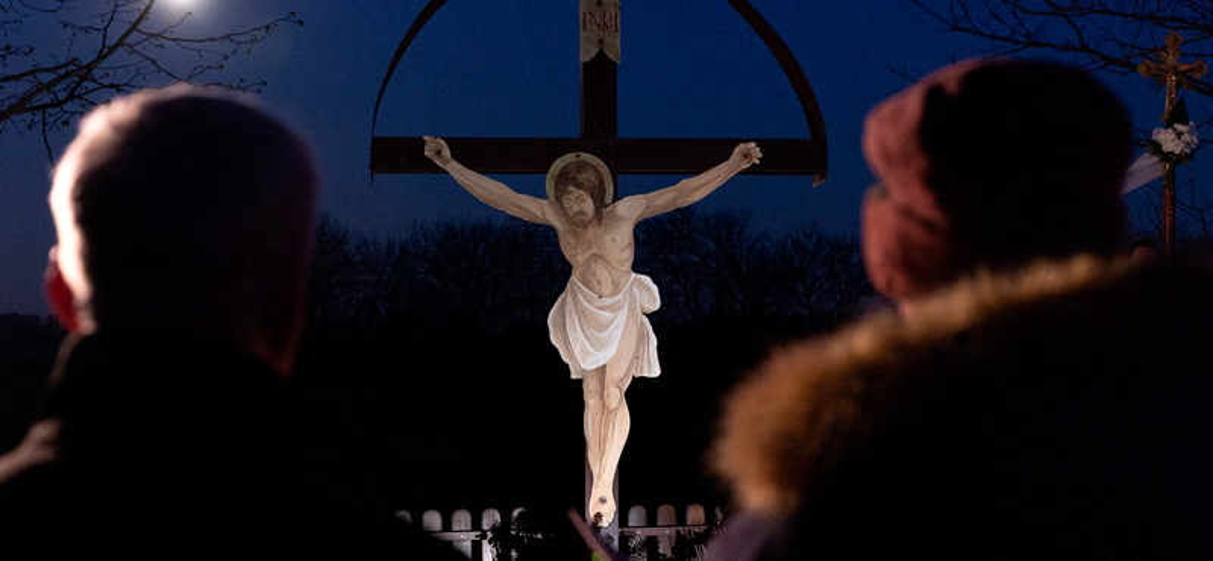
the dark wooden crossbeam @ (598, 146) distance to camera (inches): 124.7
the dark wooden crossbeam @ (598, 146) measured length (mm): 1455
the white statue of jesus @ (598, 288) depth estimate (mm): 3059
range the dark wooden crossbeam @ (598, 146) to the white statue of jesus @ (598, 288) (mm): 471
